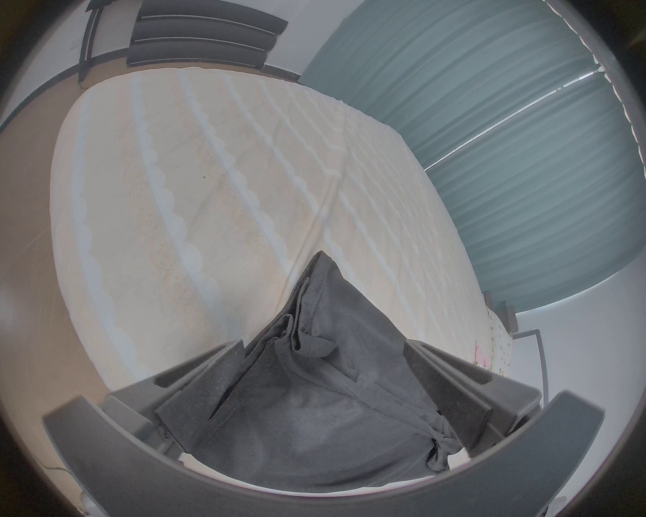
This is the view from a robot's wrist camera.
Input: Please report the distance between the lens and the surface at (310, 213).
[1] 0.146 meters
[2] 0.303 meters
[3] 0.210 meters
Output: [3] 0.210 meters
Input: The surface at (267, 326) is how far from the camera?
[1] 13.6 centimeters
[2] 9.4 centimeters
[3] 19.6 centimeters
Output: [1] 13.6 centimeters
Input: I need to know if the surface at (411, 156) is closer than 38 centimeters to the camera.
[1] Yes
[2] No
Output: [2] No
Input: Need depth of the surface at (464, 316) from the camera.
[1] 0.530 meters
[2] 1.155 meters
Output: [1] 0.530 meters
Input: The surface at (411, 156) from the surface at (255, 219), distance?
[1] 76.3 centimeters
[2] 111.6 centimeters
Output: [2] 111.6 centimeters
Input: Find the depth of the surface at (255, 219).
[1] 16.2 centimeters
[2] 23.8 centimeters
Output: [1] 16.2 centimeters
